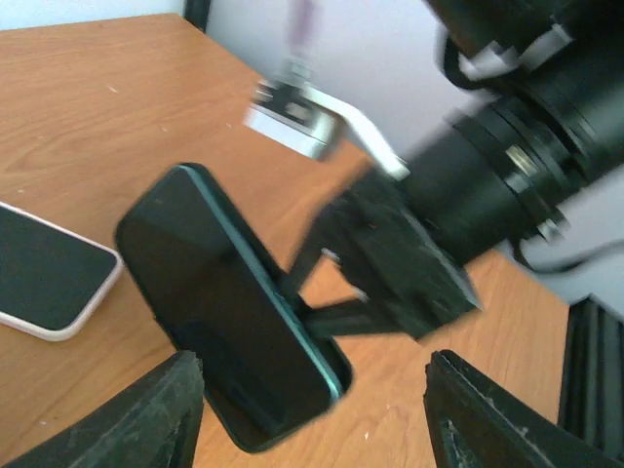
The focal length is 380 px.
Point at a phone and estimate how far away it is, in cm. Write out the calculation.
Position in the image: (57, 273)
Endpoints: (20, 329), (64, 228)
Size in pixels = sqrt((64 - 20)^2 + (329 - 228)^2) = 110 px
Real size ≈ 7.9 cm
Depth = focal length * real size / size in pixels = 380 * 7.9 / 110 = 27.3 cm
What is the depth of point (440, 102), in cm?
49.3
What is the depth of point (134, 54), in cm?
47.8
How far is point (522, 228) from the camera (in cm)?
14.3
